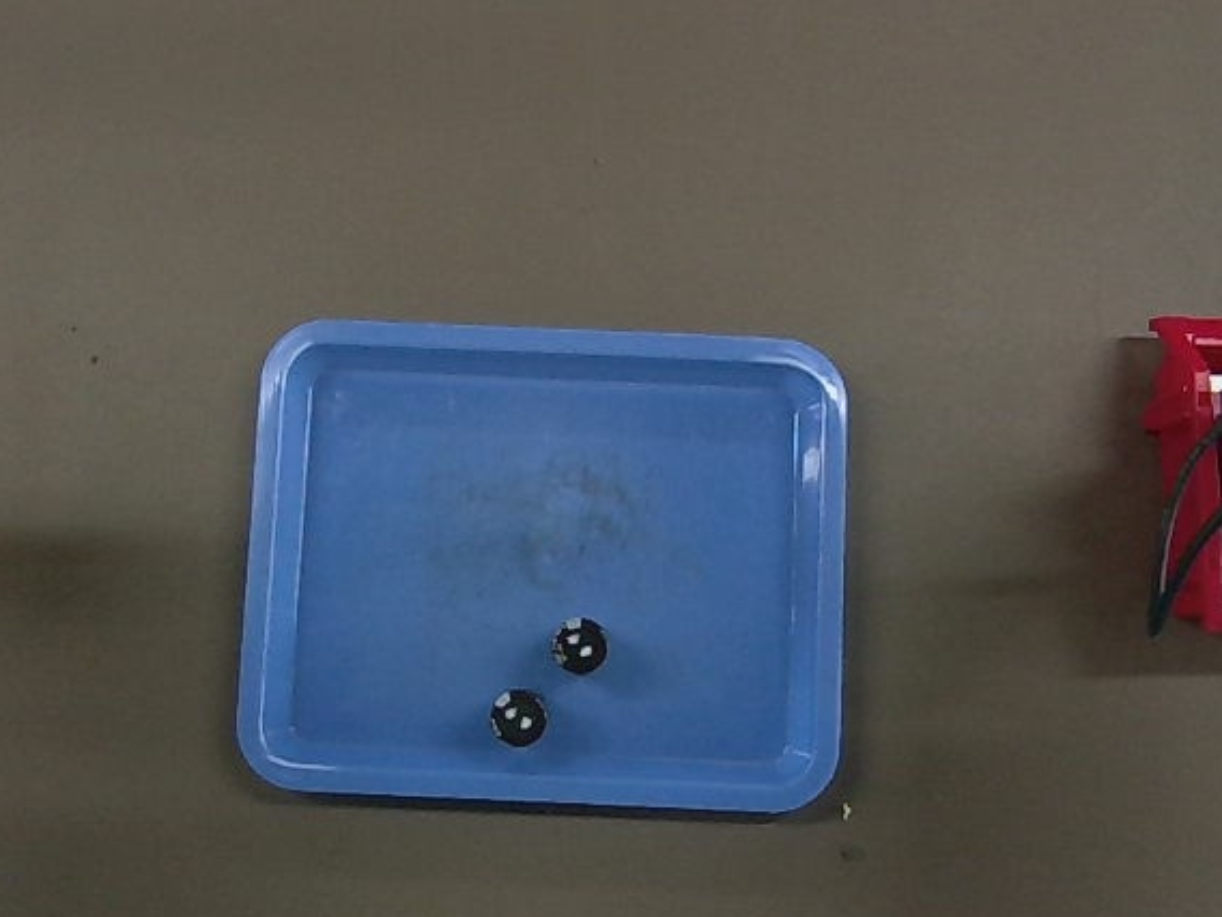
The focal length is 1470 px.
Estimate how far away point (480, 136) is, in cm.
88.2
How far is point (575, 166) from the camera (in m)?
0.88
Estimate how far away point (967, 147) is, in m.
0.88
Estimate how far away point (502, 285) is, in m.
0.88
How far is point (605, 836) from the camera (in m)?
0.84
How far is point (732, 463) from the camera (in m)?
0.86
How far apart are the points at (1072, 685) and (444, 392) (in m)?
0.40
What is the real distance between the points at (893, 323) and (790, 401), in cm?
8.2
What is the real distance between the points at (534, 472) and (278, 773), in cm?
22.1
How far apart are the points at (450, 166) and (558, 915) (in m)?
0.44
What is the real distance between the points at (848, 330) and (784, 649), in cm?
19.2
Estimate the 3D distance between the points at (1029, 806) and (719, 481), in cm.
25.5
